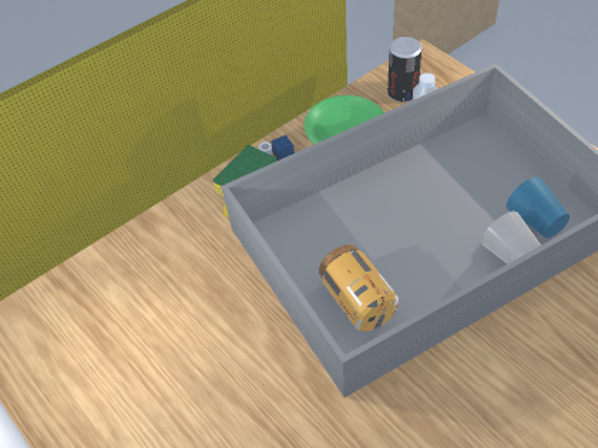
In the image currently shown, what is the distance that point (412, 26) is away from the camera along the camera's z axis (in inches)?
107.11

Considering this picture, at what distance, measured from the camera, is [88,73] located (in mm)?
1405

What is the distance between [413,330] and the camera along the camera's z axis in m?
1.007

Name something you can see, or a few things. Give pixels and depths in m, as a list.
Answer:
- can (403, 68): 1.393 m
- cup (538, 206): 1.169 m
- jar (358, 288): 1.074 m

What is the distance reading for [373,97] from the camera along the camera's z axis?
148.1 cm

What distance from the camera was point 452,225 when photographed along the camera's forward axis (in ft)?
4.081

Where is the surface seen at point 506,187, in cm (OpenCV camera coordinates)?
(39.9, -7.2, 129.3)

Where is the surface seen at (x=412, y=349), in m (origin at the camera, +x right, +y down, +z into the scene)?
(0.179, 0.198, 1.054)

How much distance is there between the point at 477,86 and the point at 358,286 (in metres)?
0.529

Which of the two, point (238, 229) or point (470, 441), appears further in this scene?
point (238, 229)

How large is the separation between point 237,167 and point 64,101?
14.93 inches

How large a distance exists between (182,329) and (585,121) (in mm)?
2137

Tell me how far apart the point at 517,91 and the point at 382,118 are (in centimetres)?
27.4

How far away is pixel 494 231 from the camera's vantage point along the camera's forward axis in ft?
3.752

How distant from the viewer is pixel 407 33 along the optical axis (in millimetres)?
2765

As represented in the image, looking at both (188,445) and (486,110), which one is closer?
(188,445)

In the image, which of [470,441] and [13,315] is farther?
[13,315]

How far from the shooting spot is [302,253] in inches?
48.35
